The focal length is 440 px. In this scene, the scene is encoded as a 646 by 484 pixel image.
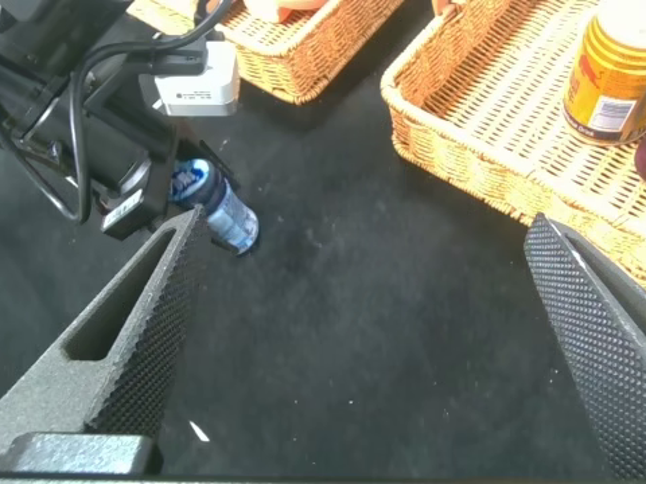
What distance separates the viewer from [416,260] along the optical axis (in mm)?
335

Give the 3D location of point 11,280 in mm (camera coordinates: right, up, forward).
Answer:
(-310, -38, 439)

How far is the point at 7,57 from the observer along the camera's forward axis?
0.23 m

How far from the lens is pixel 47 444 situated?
0.210 feet

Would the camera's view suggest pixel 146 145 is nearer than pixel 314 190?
Yes

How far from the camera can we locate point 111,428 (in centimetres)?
7.3

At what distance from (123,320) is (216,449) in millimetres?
265

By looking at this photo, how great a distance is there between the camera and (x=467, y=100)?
37.6 centimetres

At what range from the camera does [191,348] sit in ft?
1.17

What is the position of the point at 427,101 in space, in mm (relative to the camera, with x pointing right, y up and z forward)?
(92, 124, 384)

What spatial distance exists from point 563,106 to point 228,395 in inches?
13.29

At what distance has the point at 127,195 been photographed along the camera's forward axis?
0.28 m

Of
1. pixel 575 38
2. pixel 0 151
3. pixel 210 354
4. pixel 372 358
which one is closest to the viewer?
pixel 372 358

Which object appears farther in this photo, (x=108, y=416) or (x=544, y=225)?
(x=544, y=225)

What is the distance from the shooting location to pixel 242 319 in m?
0.35

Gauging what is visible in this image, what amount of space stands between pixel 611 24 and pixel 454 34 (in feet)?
0.42

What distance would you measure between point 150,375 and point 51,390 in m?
0.02
